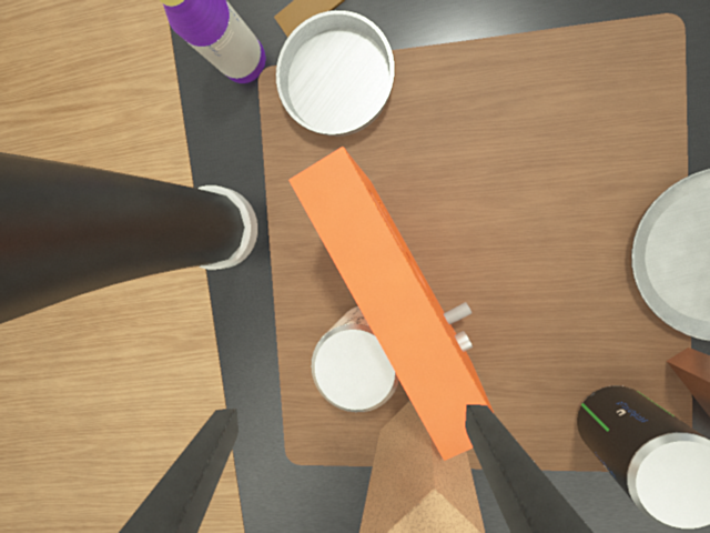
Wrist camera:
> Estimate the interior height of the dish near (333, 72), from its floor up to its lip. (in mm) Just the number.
21
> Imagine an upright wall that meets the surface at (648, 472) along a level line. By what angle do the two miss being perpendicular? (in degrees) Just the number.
0
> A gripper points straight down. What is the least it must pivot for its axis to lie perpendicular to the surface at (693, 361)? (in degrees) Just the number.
90
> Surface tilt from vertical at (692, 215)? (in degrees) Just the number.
90
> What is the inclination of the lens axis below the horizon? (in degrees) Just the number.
81
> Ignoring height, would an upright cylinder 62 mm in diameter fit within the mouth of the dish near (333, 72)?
yes
